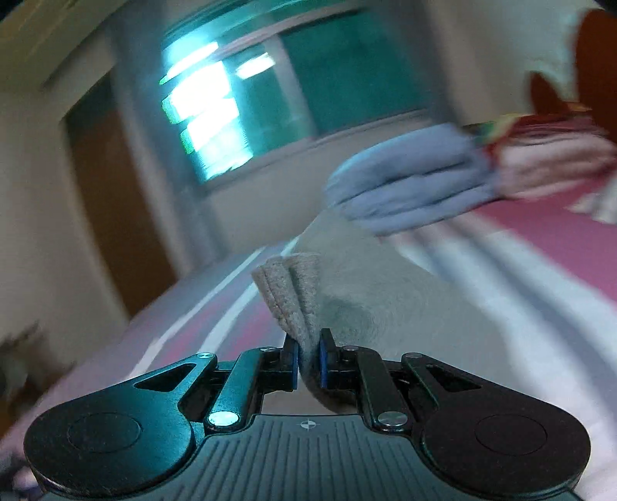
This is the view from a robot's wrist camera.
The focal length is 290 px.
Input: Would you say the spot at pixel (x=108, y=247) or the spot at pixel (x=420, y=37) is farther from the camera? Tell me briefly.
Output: the spot at pixel (x=108, y=247)
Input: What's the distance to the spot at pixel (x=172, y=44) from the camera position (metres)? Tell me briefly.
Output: Estimated at 1.46 meters.
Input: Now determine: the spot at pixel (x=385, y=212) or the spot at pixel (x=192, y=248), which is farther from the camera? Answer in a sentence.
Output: The spot at pixel (x=192, y=248) is further.
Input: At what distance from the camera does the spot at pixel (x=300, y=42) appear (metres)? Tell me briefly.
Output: 1.46 meters from the camera.
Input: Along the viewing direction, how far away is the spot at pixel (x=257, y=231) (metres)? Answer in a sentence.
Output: Its depth is about 1.82 meters.
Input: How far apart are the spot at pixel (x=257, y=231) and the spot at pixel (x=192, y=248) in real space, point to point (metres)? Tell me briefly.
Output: Estimated: 0.44 meters.
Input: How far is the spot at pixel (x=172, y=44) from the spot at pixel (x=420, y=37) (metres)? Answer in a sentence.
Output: That's roughly 1.71 meters.
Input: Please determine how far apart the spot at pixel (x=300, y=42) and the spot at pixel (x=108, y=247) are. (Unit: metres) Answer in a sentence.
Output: It's about 2.15 meters.
